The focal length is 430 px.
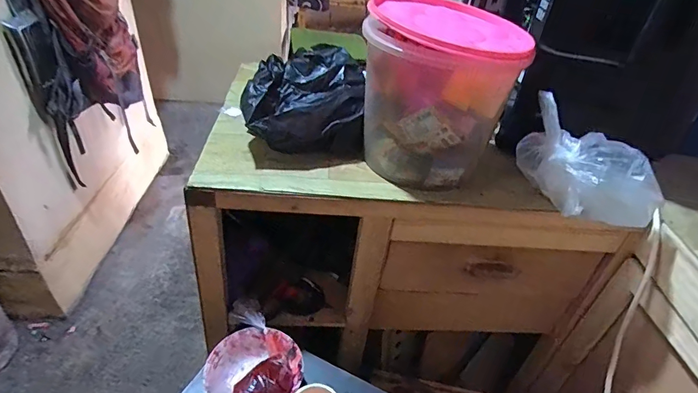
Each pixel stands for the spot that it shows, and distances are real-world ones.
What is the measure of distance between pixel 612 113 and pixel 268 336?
694 millimetres

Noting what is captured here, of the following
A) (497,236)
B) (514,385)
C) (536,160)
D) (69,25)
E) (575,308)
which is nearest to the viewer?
(536,160)

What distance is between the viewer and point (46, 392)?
1.458 metres

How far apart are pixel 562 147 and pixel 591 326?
0.436m

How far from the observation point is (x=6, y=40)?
135.2 cm

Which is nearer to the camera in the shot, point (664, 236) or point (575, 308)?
point (664, 236)

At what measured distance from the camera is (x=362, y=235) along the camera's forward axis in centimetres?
73.9

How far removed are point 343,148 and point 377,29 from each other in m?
0.211

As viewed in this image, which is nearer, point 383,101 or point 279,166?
point 383,101

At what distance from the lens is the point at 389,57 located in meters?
0.626

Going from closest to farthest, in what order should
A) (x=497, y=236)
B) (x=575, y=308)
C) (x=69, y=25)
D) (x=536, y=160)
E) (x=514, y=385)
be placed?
(x=536, y=160), (x=497, y=236), (x=575, y=308), (x=514, y=385), (x=69, y=25)

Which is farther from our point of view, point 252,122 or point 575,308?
point 575,308

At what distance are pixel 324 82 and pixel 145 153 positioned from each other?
1644 millimetres

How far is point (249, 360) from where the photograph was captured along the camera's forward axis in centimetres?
73.7

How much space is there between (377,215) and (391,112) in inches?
6.66

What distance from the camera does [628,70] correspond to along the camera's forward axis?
68.3 cm

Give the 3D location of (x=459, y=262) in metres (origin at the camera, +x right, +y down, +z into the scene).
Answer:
(0.205, 0.122, 0.794)

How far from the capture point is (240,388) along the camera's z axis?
0.687 metres

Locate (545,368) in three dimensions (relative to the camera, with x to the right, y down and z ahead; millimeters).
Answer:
(461, 403, 1003)

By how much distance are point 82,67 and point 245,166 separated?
1216 mm

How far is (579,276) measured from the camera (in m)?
0.839

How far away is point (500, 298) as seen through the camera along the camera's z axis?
0.873m

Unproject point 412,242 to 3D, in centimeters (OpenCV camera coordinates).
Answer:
(11.2, 8.2, 76.0)
